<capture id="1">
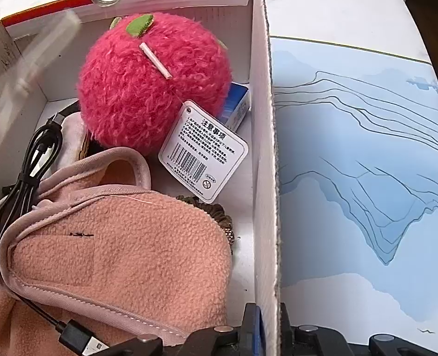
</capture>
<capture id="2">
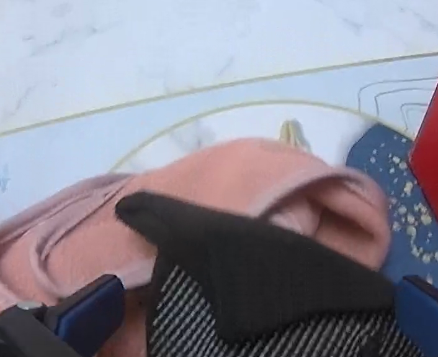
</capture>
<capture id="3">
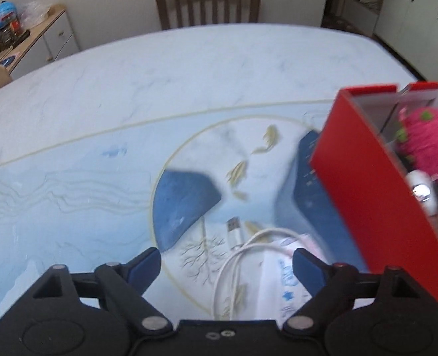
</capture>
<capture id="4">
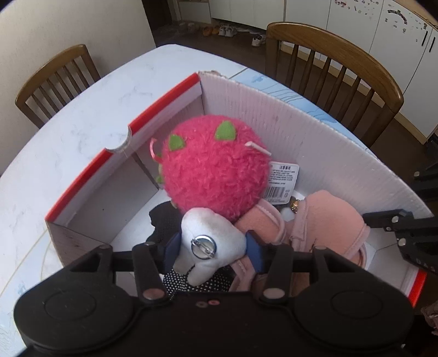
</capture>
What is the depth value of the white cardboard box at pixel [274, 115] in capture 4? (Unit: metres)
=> About 0.163 m
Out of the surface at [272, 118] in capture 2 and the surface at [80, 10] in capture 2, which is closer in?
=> The surface at [272, 118] in capture 2
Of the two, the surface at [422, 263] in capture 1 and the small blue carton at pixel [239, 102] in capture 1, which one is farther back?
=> The small blue carton at pixel [239, 102] in capture 1
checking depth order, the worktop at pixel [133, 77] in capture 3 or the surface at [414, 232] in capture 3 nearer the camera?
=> The surface at [414, 232] in capture 3
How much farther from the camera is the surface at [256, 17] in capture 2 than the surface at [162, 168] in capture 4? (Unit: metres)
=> 0.168 m
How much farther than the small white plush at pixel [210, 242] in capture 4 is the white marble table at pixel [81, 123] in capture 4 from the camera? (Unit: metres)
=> About 0.197 m
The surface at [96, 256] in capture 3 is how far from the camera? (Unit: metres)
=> About 0.211 m
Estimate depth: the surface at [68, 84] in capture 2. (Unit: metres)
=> About 0.307 m
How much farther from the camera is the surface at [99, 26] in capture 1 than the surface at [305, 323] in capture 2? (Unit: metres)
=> 0.074 m
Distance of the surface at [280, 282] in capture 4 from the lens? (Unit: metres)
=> About 0.068 m
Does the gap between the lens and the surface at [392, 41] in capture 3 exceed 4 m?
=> No
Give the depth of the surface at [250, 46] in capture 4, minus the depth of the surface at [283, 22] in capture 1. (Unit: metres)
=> 1.275 m
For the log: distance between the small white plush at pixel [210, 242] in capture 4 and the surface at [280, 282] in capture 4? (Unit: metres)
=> About 0.065 m
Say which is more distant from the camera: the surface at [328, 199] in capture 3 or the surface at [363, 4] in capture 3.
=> The surface at [363, 4] in capture 3
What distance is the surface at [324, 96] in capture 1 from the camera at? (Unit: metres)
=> About 0.260 m
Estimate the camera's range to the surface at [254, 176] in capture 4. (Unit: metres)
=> About 0.146 m
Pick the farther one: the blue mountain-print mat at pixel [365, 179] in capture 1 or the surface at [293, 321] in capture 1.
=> The blue mountain-print mat at pixel [365, 179] in capture 1
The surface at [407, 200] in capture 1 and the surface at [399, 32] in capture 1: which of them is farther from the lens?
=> The surface at [399, 32] in capture 1
